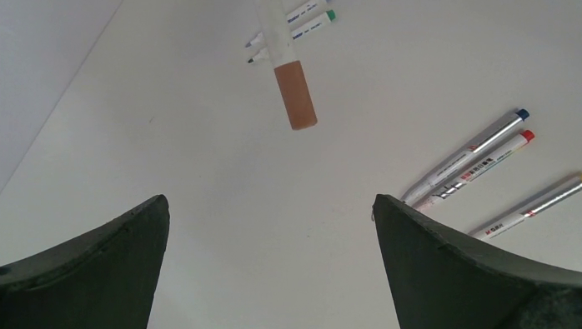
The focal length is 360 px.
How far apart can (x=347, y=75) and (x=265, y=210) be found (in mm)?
173

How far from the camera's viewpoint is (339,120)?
0.382 meters

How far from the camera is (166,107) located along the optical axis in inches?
18.51

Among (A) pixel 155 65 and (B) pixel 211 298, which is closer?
(B) pixel 211 298

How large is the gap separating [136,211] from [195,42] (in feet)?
1.287

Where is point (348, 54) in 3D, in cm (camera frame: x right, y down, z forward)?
(6.1, -11.8, 38.5)

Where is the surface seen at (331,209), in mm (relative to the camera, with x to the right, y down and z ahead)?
(42, 47, 376)

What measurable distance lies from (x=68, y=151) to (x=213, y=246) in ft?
0.967

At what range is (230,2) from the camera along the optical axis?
44.7cm

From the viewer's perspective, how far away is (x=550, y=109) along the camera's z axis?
0.314 meters

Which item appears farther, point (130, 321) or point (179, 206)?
point (179, 206)

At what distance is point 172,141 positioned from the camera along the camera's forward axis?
46.1 centimetres

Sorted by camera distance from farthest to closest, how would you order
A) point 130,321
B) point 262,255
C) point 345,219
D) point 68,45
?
point 68,45 > point 262,255 > point 345,219 > point 130,321

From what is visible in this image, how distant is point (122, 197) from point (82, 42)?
248 mm

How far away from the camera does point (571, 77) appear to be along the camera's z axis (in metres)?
0.311

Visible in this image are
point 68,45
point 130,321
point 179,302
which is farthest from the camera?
point 68,45

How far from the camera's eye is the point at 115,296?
9.7cm

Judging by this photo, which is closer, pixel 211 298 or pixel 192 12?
pixel 211 298

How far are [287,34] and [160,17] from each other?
39.8cm

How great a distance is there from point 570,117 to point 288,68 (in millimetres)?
279

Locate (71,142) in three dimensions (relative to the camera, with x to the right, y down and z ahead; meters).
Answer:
(-0.337, -0.035, 0.532)

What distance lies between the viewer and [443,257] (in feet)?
0.298

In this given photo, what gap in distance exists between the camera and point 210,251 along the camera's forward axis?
0.425 meters
